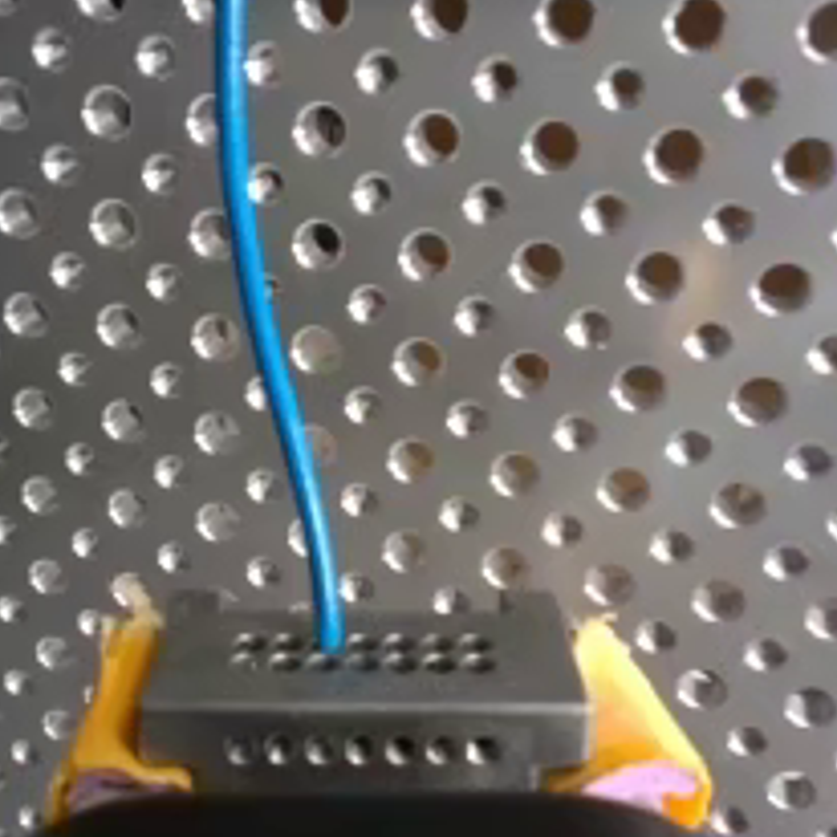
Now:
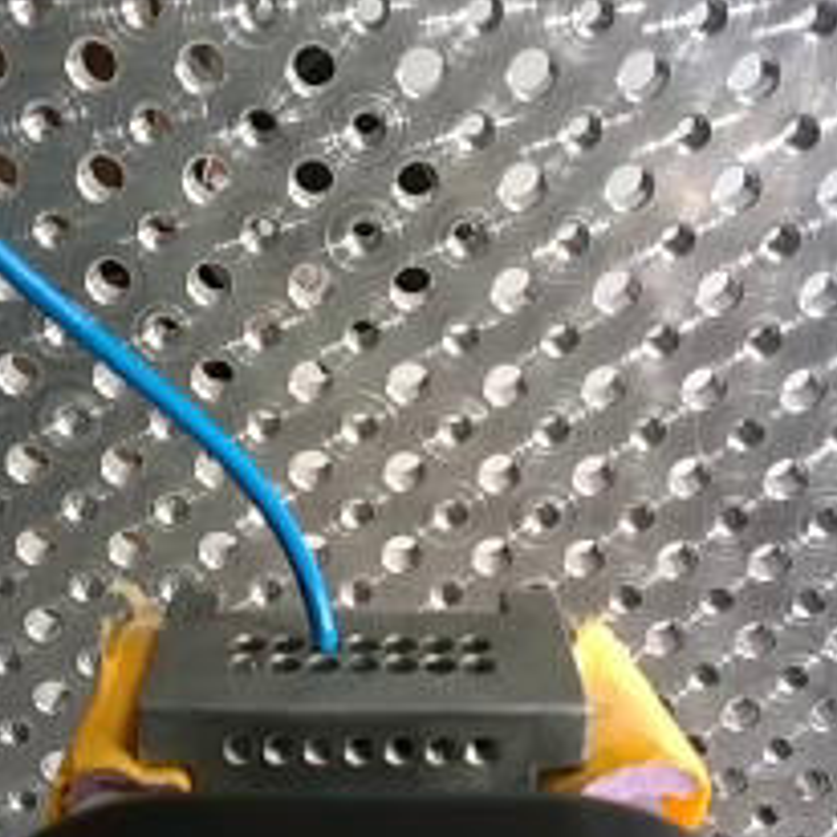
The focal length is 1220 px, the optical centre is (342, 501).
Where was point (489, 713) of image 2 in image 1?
moved
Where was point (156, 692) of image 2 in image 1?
on the gripper
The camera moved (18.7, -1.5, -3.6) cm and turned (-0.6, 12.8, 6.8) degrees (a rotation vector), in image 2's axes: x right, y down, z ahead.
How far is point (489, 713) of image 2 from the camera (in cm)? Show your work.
In image 1: it moved, so can't triangulate
Depth ≈ 11.5 cm
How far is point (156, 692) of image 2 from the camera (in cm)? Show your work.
In image 1: it moves with the camera, so can't triangulate
Depth ≈ 12.0 cm
